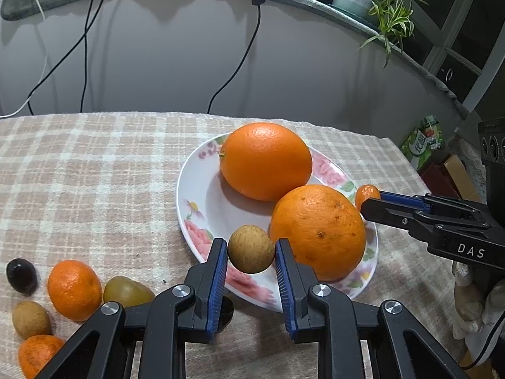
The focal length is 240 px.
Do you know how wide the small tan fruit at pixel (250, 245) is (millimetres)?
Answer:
~23 millimetres
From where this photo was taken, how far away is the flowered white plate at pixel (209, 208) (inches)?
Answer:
~7.0 inches
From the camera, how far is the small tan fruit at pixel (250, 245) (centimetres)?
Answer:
~11.1 centimetres
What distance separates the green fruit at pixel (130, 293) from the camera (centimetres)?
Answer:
~10.9 centimetres
